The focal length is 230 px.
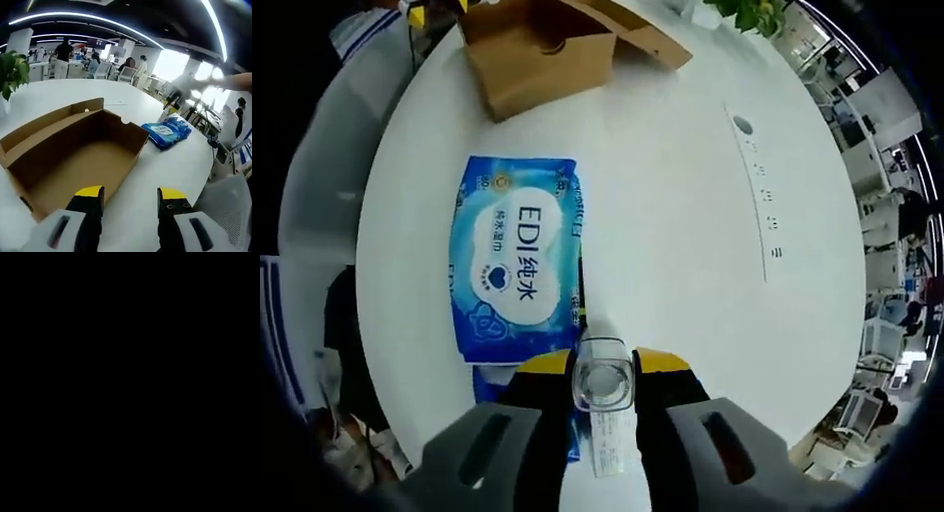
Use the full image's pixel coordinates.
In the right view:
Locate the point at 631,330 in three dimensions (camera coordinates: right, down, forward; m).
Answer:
(0.028, 0.076, 0.209)

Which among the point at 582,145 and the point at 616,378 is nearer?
the point at 616,378

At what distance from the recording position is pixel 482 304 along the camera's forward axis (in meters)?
0.154

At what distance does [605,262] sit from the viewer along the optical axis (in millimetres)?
214

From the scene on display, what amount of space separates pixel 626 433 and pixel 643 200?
0.220 meters

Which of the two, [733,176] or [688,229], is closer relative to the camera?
[688,229]

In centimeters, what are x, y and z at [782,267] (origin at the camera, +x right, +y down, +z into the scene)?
(25.5, 2.1, 24.5)

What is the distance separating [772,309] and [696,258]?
0.148m

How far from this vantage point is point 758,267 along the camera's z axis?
0.783 ft

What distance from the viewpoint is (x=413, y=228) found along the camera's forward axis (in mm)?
189

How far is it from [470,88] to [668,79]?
29.9 centimetres

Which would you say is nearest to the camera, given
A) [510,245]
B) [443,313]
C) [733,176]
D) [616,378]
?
[616,378]

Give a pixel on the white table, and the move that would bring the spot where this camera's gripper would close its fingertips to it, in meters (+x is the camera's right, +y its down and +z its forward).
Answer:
(688, 215), offset (0.083, -0.096, 0.105)

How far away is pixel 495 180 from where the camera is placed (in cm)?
17.0

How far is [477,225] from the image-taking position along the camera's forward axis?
16.0 centimetres

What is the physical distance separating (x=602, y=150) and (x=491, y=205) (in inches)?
5.26

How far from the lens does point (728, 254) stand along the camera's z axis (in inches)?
9.21

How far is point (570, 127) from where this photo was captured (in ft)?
0.749
